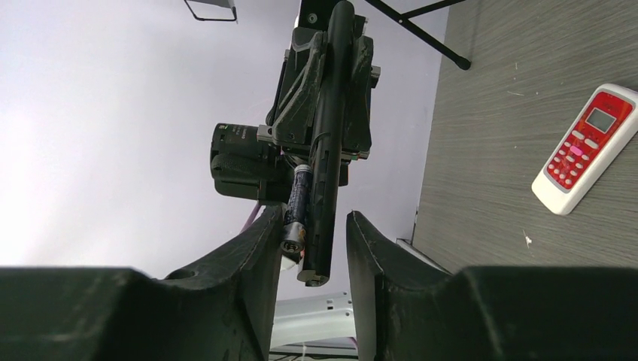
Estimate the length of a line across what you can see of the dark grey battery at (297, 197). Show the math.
True span ≈ 4.0 cm
Endpoints: (291, 253), (302, 165)
Span in pixels = sqrt((302 - 291)^2 + (253 - 165)^2) = 89 px
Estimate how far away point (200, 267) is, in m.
0.082
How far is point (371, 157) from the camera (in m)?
0.767
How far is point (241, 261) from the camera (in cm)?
8.6
